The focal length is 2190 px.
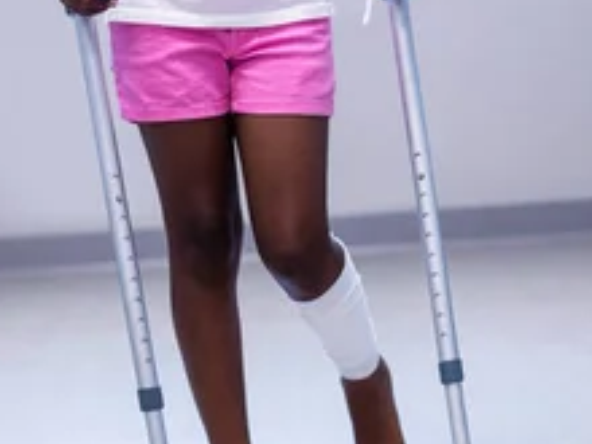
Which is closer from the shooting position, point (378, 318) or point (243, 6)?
point (243, 6)

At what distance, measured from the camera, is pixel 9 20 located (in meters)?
6.06

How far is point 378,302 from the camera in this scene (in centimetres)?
519

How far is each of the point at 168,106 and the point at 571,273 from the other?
2632 millimetres

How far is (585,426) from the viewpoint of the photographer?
370 centimetres

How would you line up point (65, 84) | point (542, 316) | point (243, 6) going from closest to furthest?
point (243, 6)
point (542, 316)
point (65, 84)

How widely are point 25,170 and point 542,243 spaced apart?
1439 millimetres

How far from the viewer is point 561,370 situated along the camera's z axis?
13.8 feet

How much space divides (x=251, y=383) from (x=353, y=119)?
1.87 metres

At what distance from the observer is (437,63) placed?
6.06 m

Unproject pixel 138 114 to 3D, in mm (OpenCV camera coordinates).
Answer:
(-213, -146, 2998)

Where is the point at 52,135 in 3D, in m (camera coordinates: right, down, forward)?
(-0.67, -0.24, 6.10)

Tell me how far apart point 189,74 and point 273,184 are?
0.19 m

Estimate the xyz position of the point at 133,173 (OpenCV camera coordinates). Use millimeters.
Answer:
(-446, -133, 6080)

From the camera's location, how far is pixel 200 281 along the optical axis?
121 inches

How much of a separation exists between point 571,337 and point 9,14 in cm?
219

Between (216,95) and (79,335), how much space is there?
2.13m

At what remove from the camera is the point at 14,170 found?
612cm

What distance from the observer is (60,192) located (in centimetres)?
612

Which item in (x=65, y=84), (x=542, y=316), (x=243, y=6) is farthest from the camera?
(x=65, y=84)

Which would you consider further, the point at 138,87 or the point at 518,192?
the point at 518,192

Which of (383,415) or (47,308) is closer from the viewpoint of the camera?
(383,415)

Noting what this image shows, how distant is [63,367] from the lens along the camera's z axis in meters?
4.63
